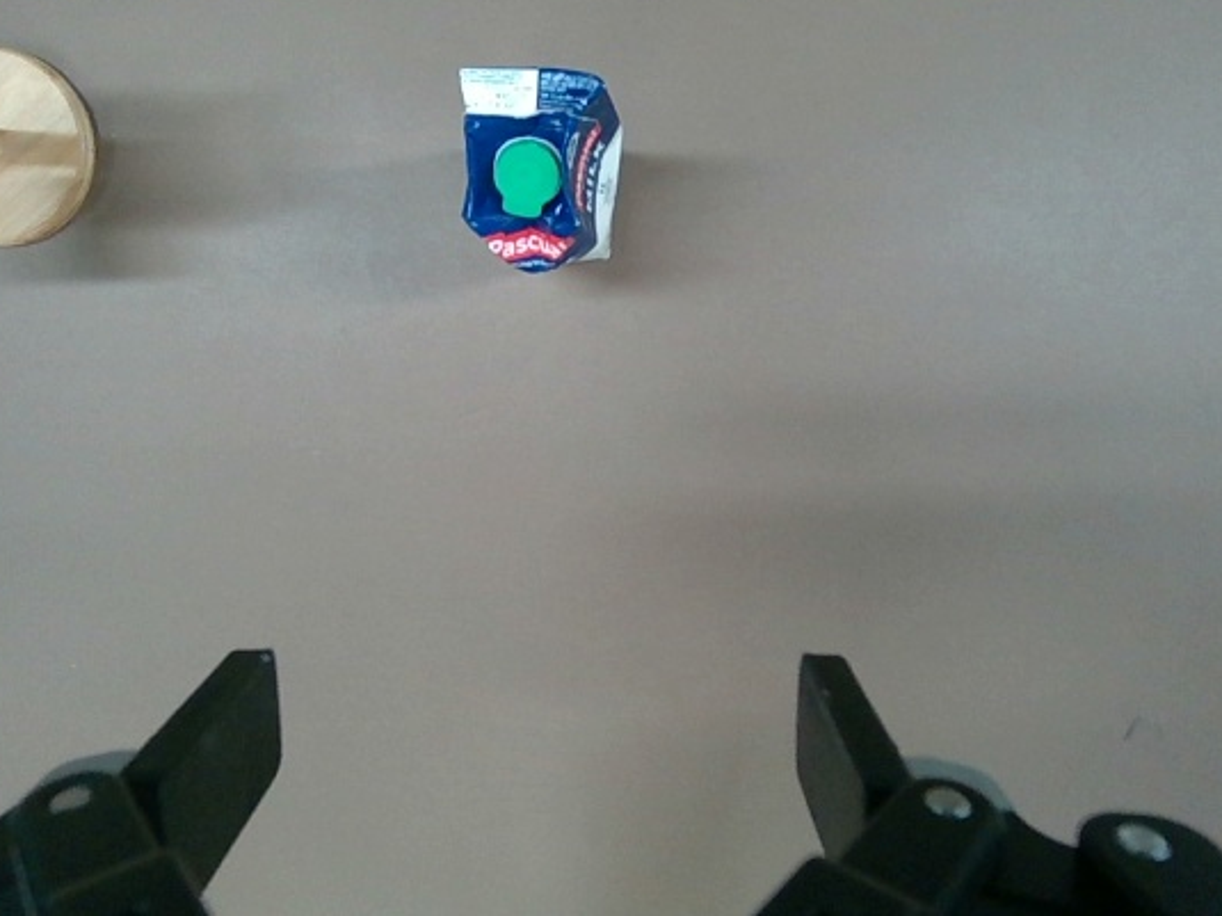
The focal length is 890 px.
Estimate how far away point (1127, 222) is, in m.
0.596
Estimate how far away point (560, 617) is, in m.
0.621
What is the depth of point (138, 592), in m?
0.622
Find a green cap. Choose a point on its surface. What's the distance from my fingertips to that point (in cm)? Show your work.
Where the fingertips would meet: pixel (538, 712), depth ~ 16.4 cm
Green cap: pixel (528, 163), depth ~ 41.3 cm
Ahead = object depth - fingertip depth = 41.3 - 16.4 = 24.9 cm
Right of the fingertips ~ -2.0 cm
Down from the fingertips ~ -16.2 cm
Distance = sqrt(ahead**2 + right**2 + down**2) = sqrt(24.9**2 + (-2.0)**2 + (-16.2)**2) = 29.8 cm
